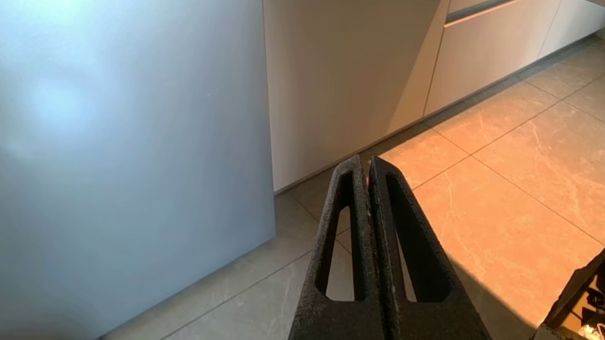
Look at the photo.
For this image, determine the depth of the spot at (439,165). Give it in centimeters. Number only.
139.2
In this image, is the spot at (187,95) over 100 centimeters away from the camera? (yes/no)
No
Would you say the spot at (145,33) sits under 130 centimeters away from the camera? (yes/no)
Yes
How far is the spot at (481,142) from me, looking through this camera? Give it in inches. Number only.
58.5
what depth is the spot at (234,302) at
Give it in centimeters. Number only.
104.1
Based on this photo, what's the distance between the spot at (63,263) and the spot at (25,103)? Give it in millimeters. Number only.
317
